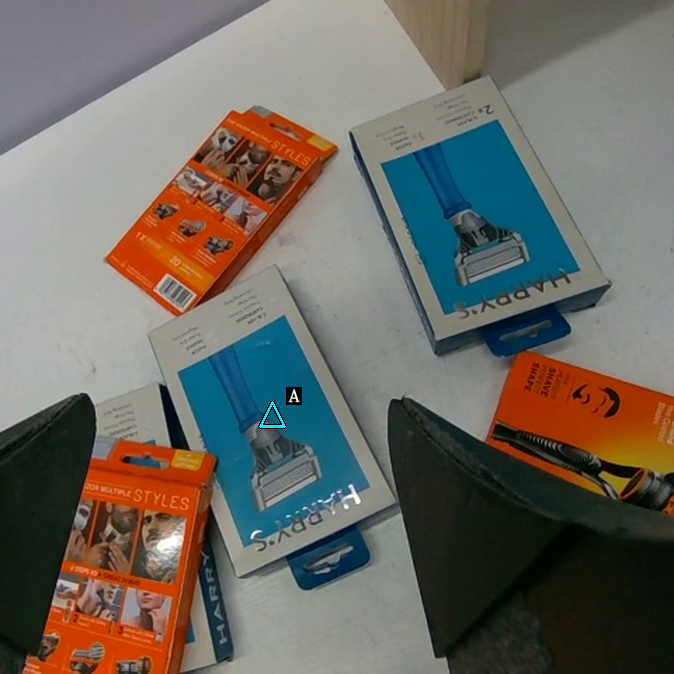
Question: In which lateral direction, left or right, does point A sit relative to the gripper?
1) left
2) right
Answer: 2) right

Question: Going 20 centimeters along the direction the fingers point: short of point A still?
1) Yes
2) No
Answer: 2) No

